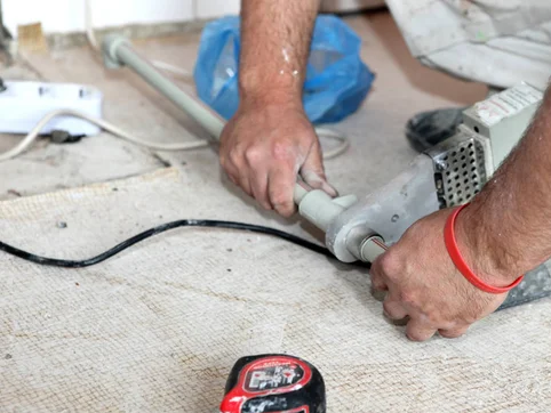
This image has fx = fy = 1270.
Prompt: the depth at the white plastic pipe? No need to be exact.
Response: Approx. 144 cm

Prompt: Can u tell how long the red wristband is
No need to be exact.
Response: Approx. 7 cm

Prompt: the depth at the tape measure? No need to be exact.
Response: Approx. 99 cm

